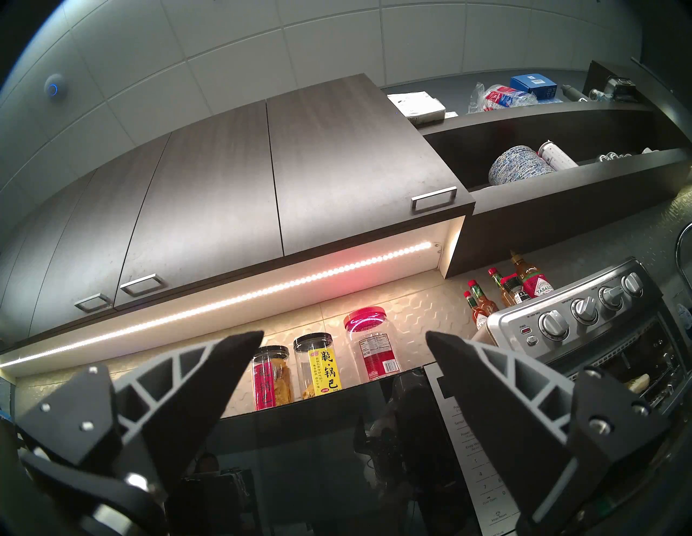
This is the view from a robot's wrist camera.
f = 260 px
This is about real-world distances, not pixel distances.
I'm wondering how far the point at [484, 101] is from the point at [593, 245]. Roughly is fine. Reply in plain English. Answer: Around 76cm, point to point.
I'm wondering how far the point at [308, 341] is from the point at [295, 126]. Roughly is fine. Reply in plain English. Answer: Around 71cm, point to point.
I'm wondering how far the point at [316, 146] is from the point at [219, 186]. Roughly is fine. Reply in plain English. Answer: Around 32cm, point to point.
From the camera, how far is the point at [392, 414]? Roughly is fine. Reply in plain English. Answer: Estimated at 34cm.
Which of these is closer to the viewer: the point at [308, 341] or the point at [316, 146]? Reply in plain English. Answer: Looks like the point at [308, 341].
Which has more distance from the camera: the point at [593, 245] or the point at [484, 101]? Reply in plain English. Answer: The point at [484, 101] is further.
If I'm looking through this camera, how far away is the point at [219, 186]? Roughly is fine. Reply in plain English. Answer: Its depth is about 75cm.
